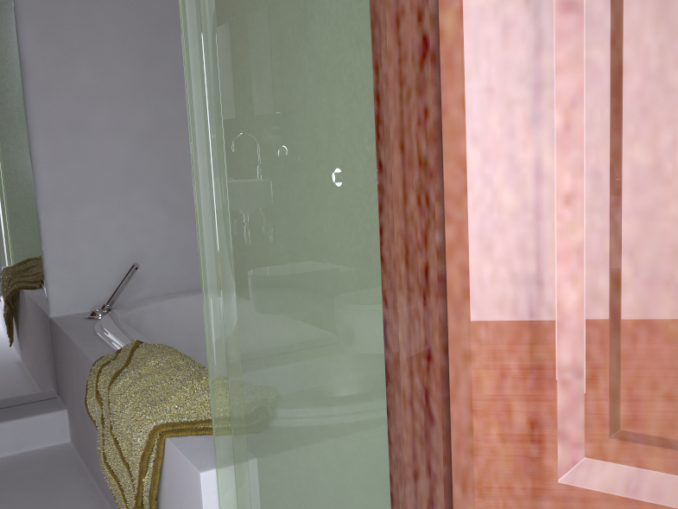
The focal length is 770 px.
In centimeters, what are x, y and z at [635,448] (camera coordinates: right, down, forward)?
(20, 13, 51)

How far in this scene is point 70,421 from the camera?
9.46ft

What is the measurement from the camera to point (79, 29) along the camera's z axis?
298cm

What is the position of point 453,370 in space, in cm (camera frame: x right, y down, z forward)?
(9, 9, 57)

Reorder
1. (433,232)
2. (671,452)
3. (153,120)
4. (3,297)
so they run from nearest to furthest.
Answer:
1. (671,452)
2. (433,232)
3. (3,297)
4. (153,120)

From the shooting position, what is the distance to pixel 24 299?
2.96 metres

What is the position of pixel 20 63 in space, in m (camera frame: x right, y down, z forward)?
(-1.18, -0.70, 2.87)

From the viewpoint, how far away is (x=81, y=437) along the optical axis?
2.70 meters

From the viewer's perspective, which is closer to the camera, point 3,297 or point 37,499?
point 37,499

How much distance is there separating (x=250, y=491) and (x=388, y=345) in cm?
80

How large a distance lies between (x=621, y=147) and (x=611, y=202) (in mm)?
37

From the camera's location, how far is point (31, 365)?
9.82 feet

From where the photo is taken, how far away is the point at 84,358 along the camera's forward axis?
2467 millimetres

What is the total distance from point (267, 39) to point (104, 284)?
2.19m

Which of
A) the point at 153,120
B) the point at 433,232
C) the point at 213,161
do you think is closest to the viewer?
the point at 433,232

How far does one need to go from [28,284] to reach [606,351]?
9.19 ft

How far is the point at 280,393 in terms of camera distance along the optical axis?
4.11 ft

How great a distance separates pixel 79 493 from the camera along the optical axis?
2.48 m

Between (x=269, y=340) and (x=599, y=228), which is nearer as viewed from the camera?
(x=599, y=228)

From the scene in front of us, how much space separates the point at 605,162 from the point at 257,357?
92cm

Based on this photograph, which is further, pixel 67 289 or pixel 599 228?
pixel 67 289

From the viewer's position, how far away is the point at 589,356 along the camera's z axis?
0.52 metres

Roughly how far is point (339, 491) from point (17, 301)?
87.2 inches
